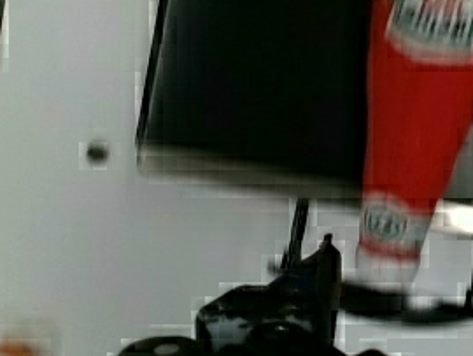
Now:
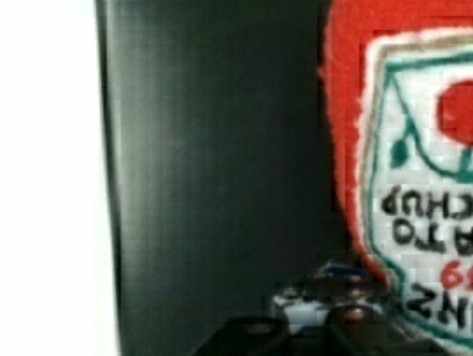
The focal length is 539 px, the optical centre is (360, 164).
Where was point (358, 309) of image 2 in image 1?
on the gripper
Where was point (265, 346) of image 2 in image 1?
on the gripper
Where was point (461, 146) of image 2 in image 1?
out of view
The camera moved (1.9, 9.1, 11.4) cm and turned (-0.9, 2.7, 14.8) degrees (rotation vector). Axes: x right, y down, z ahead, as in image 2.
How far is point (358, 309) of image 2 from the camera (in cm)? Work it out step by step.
In image 1: it moves with the camera, so can't triangulate
Depth ≈ 11.1 cm
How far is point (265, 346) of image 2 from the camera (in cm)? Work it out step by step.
In image 1: it moves with the camera, so can't triangulate
Depth ≈ 9.7 cm
